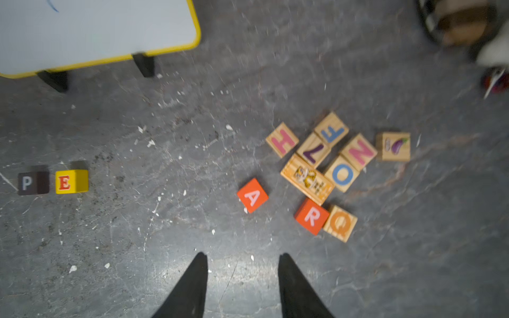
In which direction and by how much should the end effector translate sideways to align with the block at 252,195?
-> 0.7 cm right
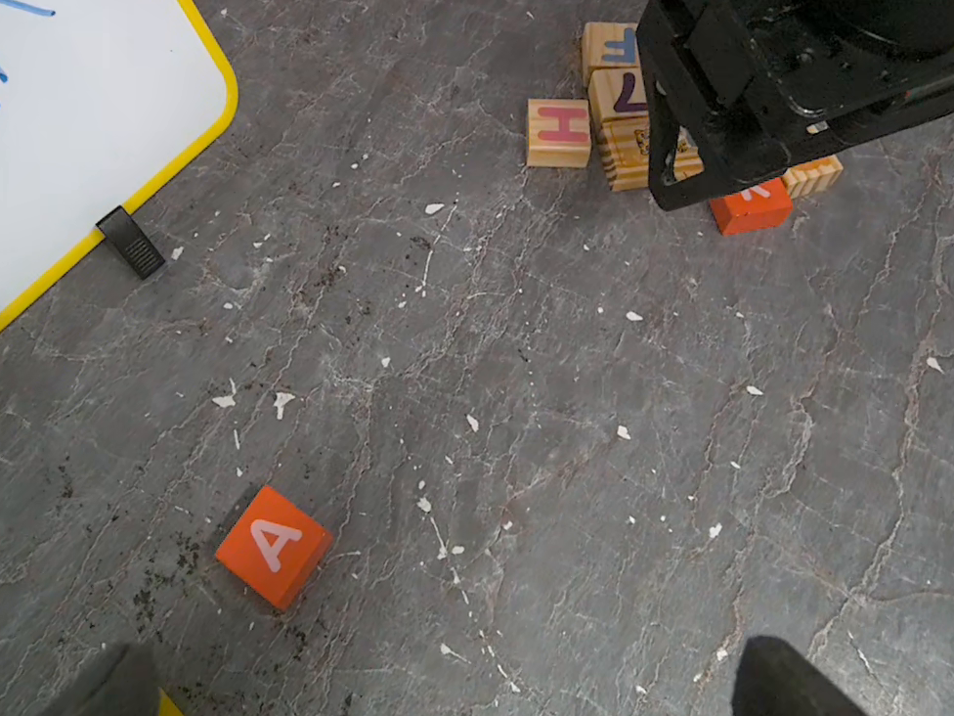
In which direction and by how much should the end effector translate sideways to align with the block at 272,545?
[A] 6.3 cm left
[B] 6.3 cm right
-> A
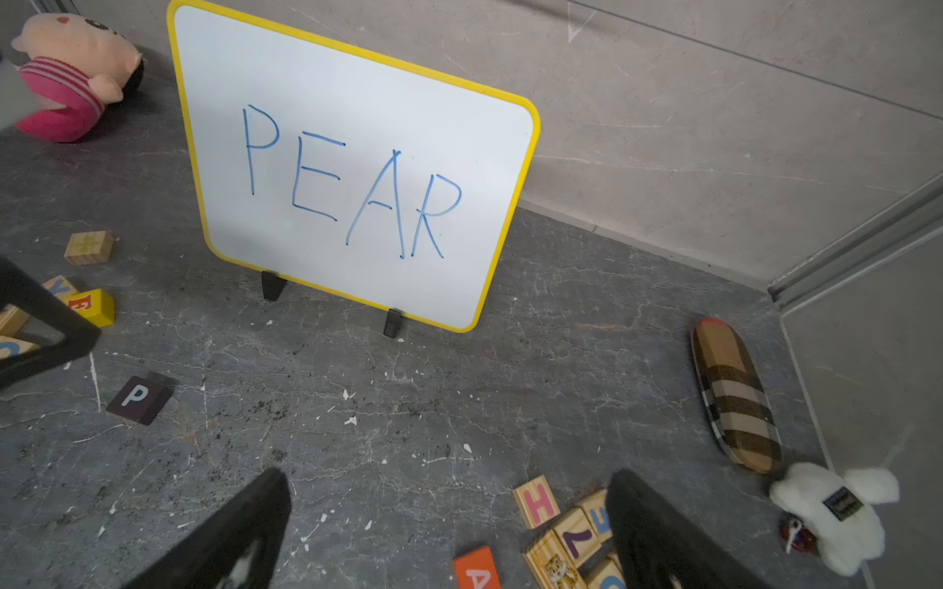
In which direction and by how much should the end effector translate sideways to align with the block?
-> 1.6 cm right
